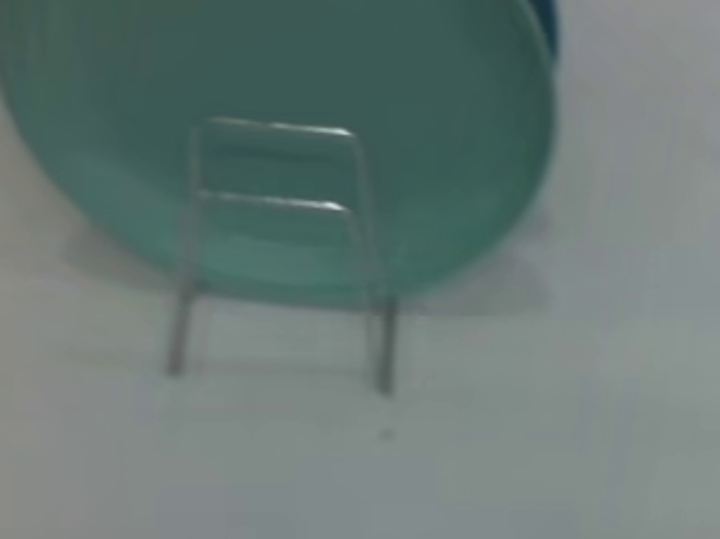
sensor-to-point at x=109, y=213 distance: 54.6 centimeters.
the point at x=694, y=372 depth: 54.3 centimeters.
depth separation the point at x=113, y=5 to the point at x=579, y=303: 7.9 centimeters.
